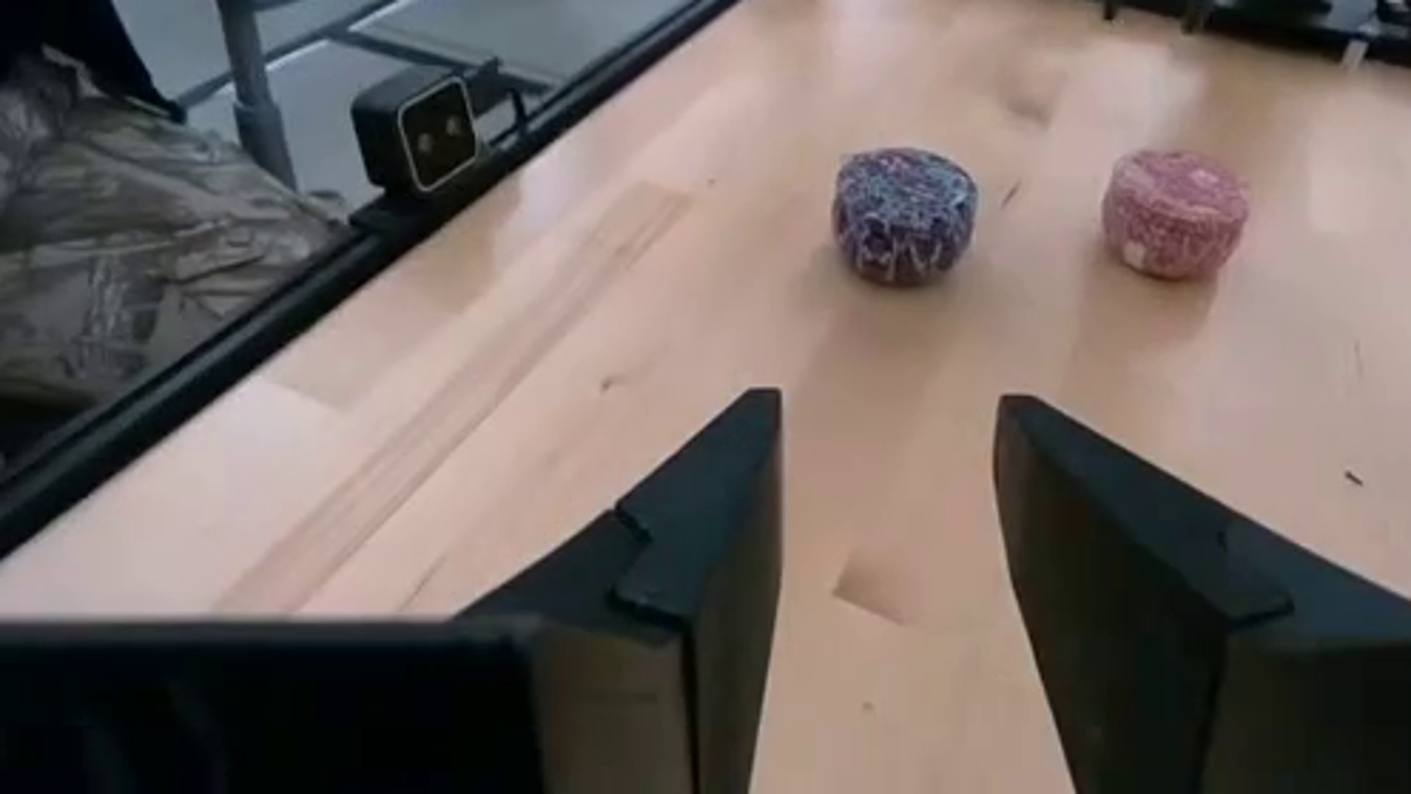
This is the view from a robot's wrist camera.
the purple patterned tin width across: 6 centimetres
the purple patterned tin camera depth: 38 centimetres
